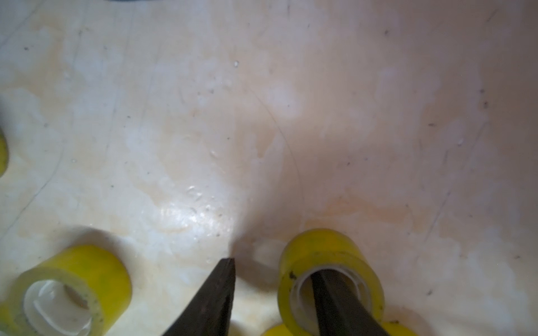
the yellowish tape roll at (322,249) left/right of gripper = Right.
